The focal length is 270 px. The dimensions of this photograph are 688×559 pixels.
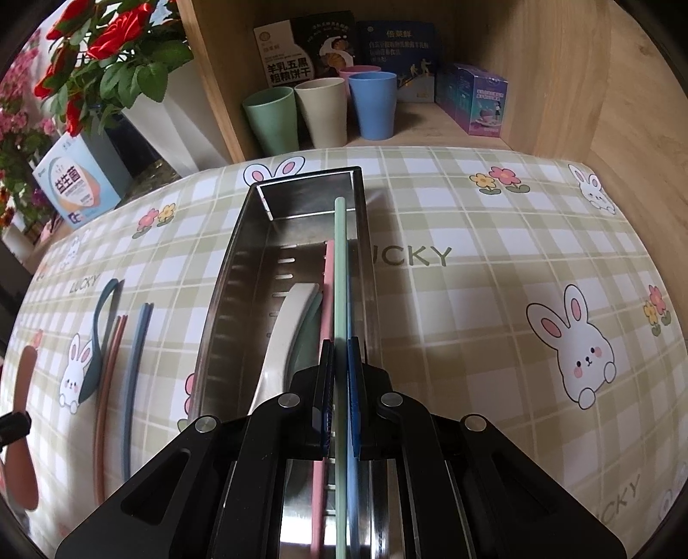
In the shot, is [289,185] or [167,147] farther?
[167,147]

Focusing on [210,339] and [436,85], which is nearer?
[210,339]

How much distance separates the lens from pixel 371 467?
0.102 meters

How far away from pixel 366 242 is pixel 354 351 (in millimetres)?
71

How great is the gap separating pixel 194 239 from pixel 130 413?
0.597 ft

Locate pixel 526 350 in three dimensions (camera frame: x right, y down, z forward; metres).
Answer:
(0.124, 0.043, 0.141)

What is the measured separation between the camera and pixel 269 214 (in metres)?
0.234

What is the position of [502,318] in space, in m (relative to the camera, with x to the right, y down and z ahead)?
(0.111, 0.022, 0.157)

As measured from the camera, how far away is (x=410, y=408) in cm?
7.3

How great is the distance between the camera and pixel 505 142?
13.29 inches

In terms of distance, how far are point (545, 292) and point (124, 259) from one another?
1.461 ft

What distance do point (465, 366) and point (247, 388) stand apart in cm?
13.5

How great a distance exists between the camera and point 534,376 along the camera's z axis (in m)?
0.130

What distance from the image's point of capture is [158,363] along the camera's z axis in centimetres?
16.8

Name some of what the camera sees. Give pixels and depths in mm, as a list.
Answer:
- steel perforated tray (223, 275): 156 mm
- pale green plastic chopstick (339, 275): 144 mm

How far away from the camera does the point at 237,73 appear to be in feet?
0.828

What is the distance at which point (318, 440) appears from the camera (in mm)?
67

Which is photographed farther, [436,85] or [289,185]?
[436,85]
